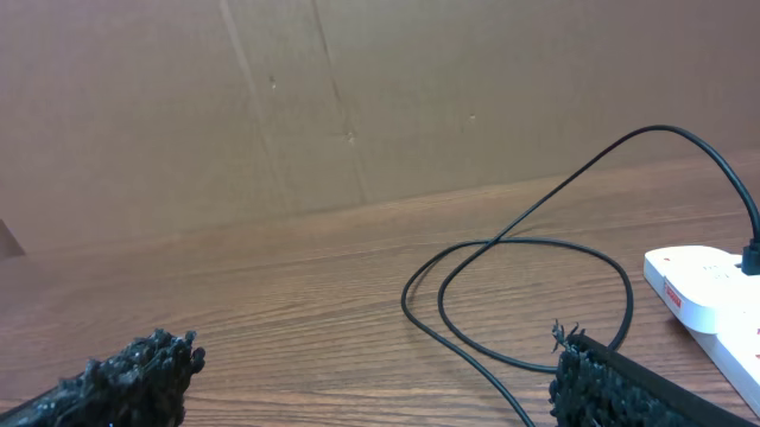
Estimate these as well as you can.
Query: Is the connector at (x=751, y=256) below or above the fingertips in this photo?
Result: The connector at (x=751, y=256) appears above the fingertips in the photo.
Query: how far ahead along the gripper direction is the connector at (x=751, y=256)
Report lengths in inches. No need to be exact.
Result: About 6 in, forward only.
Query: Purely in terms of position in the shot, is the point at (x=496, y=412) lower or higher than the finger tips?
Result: In the shot, the point at (x=496, y=412) appears lower than the finger tips.
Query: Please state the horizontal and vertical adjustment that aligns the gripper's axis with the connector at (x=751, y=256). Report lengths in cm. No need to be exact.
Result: The gripper should go 24 cm right and 6 cm down.
